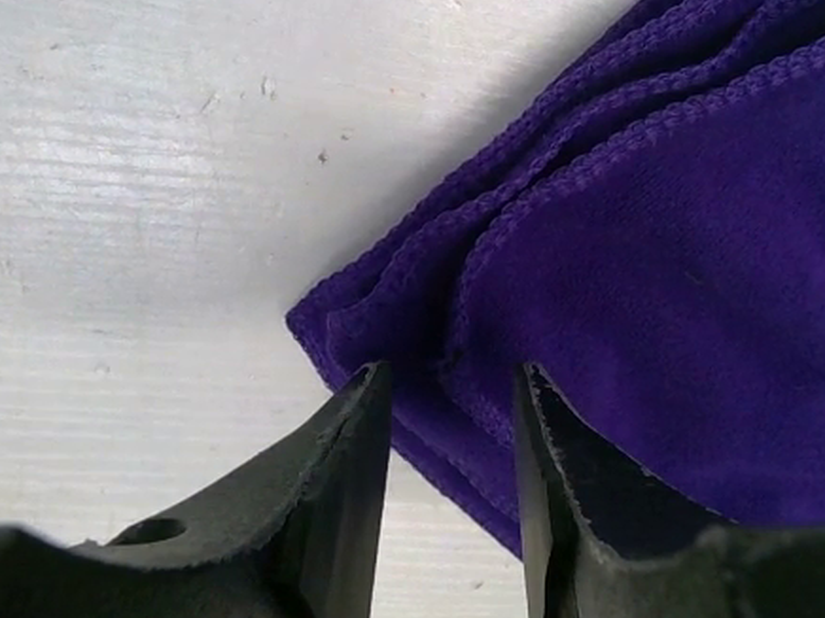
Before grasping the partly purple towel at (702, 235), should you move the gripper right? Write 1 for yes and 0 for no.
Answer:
1
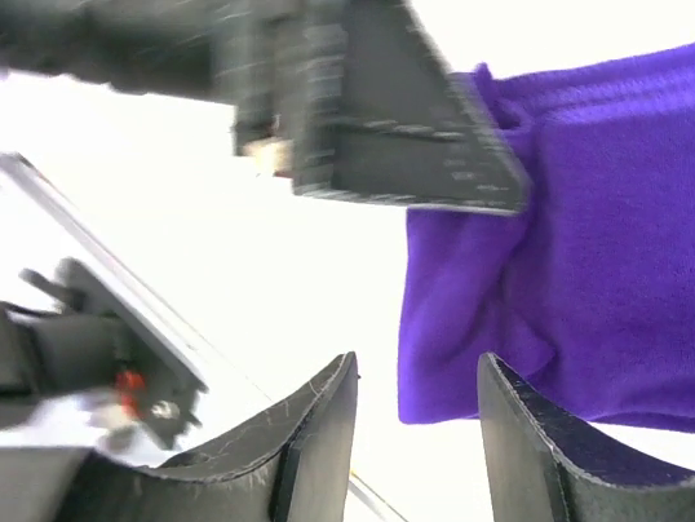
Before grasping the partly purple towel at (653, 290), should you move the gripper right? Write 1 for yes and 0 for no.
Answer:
1
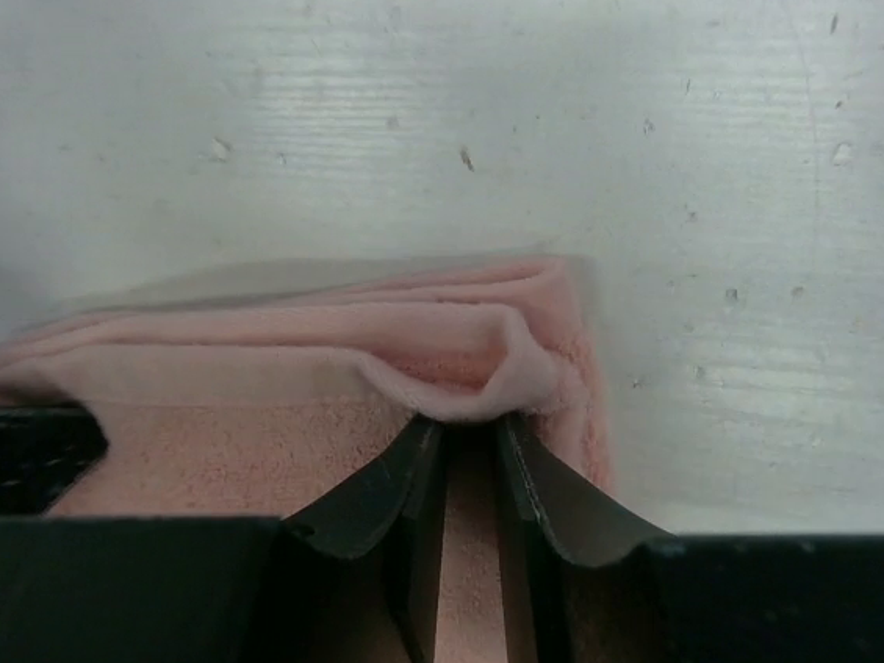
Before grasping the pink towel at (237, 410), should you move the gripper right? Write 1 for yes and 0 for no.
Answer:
0
